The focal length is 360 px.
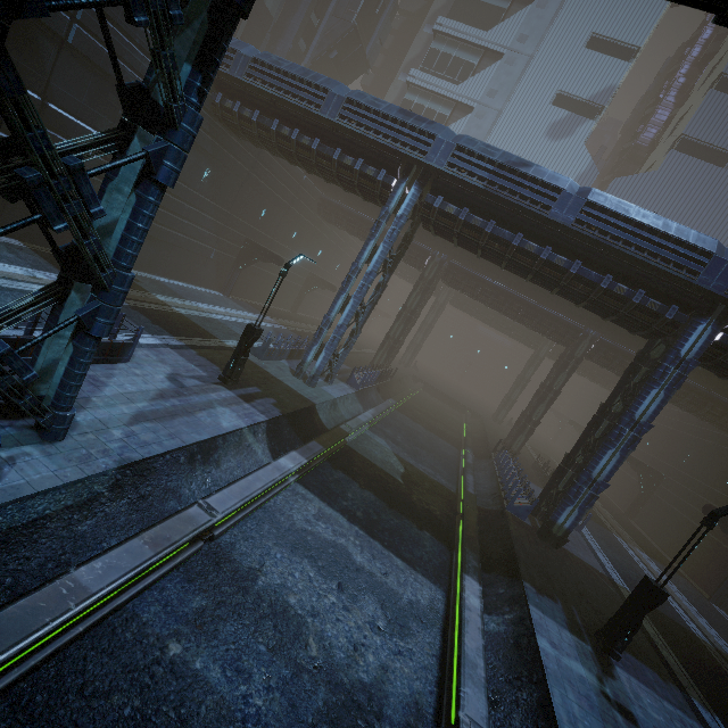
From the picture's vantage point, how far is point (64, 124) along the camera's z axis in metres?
15.5

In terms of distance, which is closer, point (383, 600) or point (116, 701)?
point (116, 701)

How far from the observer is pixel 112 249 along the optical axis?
6473 mm

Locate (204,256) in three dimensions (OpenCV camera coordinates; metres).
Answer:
(-11.50, -7.74, 26.20)

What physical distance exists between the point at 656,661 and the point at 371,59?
57038 millimetres

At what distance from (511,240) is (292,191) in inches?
841

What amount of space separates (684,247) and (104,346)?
2055cm

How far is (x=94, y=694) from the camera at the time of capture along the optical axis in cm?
502

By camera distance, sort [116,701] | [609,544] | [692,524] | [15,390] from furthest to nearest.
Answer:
[692,524] > [609,544] > [15,390] > [116,701]

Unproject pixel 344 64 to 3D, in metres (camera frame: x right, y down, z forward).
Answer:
(-2.30, -34.64, 42.06)

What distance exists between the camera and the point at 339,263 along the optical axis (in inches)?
1822

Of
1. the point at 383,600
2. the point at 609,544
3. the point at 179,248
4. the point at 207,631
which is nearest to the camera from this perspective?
the point at 207,631

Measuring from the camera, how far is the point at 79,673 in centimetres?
512

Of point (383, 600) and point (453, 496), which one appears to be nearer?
point (383, 600)

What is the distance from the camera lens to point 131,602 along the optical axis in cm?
631

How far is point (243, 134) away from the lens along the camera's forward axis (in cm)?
2098

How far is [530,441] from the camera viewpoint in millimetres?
46188

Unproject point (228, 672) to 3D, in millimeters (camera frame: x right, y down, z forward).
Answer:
(-2277, 5173, 6098)

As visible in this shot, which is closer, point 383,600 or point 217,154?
point 383,600

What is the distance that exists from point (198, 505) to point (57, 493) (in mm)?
2572

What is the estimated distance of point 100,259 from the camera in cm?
605

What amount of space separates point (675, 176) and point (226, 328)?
43.8 m

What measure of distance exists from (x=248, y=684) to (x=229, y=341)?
1525cm
